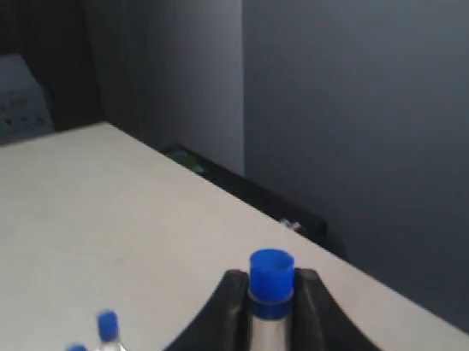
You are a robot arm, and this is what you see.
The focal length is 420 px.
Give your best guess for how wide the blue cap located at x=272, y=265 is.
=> Approx. 1.1 centimeters
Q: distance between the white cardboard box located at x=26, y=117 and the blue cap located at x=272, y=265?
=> Approx. 153.9 centimeters
